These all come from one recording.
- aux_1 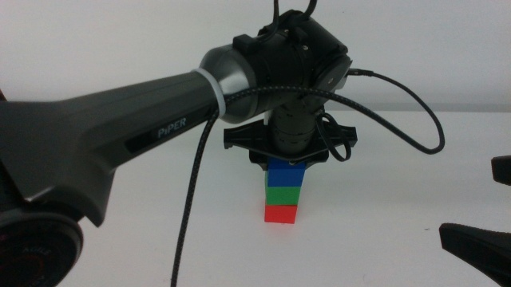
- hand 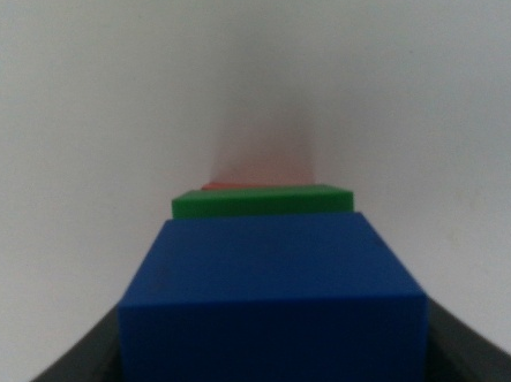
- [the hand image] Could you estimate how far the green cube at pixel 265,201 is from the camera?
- Roughly 18.4 cm.
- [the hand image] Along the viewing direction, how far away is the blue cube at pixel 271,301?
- Roughly 9.6 cm.
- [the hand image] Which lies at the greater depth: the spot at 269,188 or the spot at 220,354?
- The spot at 269,188.
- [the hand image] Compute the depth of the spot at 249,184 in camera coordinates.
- Roughly 23.9 cm.
